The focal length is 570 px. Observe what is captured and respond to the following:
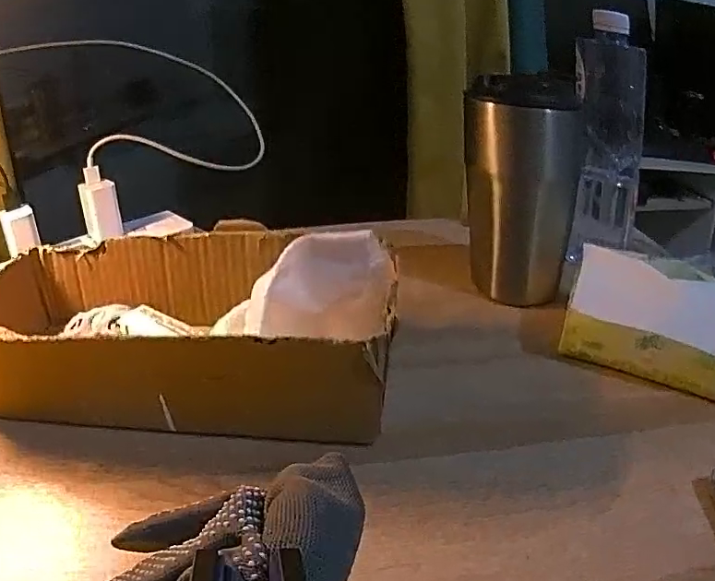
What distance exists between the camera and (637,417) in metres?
0.309

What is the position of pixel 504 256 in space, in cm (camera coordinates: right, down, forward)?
(10.9, -2.8, 41.5)

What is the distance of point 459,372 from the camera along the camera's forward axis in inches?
13.78

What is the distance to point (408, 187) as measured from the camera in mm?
1027

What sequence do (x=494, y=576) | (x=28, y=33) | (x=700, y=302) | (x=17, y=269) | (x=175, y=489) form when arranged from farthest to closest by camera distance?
(x=28, y=33) → (x=17, y=269) → (x=700, y=302) → (x=175, y=489) → (x=494, y=576)

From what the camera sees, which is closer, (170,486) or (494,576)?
(494,576)

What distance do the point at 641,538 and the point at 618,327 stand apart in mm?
137

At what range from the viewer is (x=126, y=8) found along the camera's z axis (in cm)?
75.9

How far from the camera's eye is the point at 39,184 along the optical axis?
70.4 cm

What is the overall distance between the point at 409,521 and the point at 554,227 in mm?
249

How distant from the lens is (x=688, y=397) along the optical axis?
0.328 m

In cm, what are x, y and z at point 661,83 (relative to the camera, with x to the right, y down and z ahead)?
(94.2, -67.1, 148.8)

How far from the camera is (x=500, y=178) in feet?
1.282

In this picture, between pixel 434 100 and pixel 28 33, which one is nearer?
pixel 28 33

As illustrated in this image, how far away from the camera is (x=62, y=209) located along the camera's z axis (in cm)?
73.5

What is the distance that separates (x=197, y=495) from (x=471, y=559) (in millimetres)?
133

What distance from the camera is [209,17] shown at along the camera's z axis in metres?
0.838

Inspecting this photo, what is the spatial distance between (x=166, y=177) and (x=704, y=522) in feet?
2.747

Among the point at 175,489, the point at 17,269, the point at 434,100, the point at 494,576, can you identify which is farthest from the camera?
the point at 434,100

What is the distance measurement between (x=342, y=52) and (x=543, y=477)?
87.6 centimetres

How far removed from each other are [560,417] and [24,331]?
365mm

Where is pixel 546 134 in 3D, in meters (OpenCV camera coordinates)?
(0.130, -0.110, 0.364)

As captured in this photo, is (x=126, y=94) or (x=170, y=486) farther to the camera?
(x=126, y=94)
